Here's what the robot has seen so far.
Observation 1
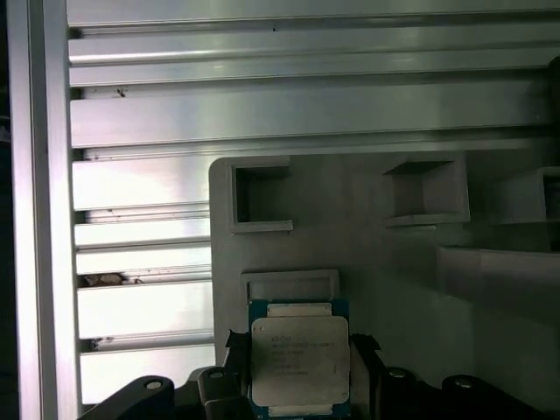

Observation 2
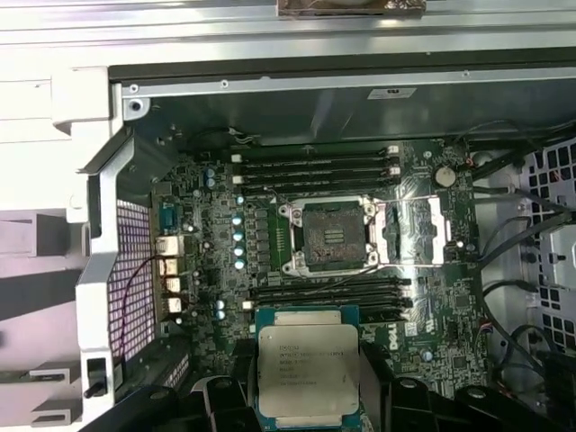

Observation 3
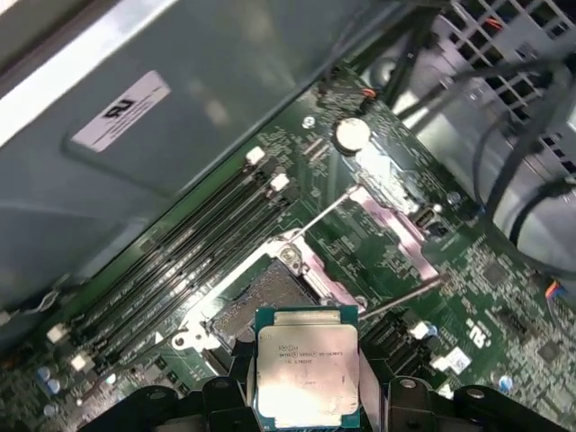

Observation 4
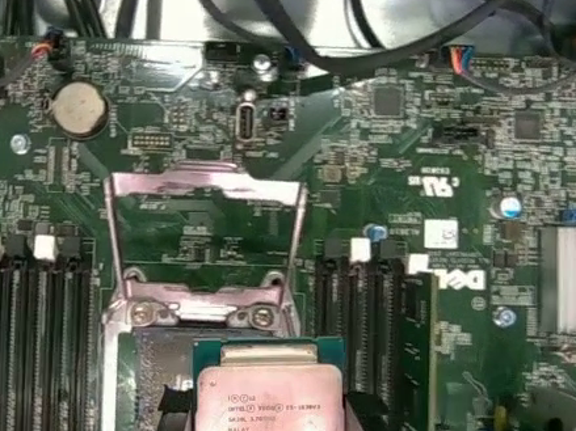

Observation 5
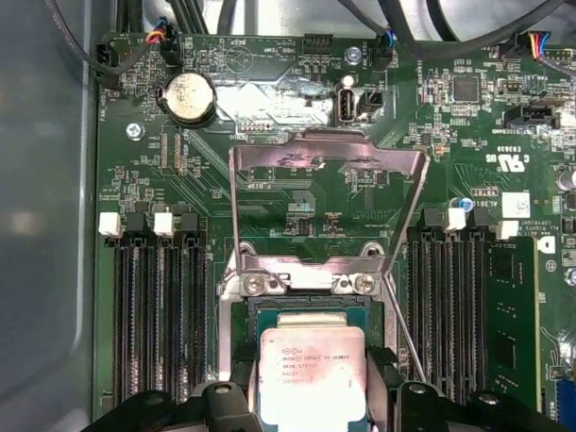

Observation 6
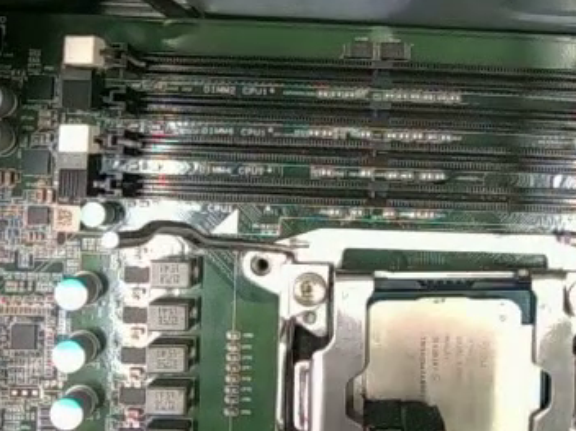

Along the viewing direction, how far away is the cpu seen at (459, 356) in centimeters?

Around 15.9 cm.

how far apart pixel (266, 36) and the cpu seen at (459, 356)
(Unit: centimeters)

Around 9.5 cm.

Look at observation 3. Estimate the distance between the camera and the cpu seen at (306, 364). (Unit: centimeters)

Around 15.1 cm.

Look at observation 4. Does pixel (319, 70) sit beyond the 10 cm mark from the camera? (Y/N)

Y.

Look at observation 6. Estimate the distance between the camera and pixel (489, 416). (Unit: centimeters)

Around 16.0 cm.

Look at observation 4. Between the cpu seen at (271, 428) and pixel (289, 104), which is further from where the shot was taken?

Pixel (289, 104).

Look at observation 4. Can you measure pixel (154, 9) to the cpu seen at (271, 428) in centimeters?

Around 17.5 cm.

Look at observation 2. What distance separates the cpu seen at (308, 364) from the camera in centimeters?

Around 15.2 cm.

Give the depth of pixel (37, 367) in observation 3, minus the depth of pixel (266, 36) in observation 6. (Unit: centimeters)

4.3 cm.

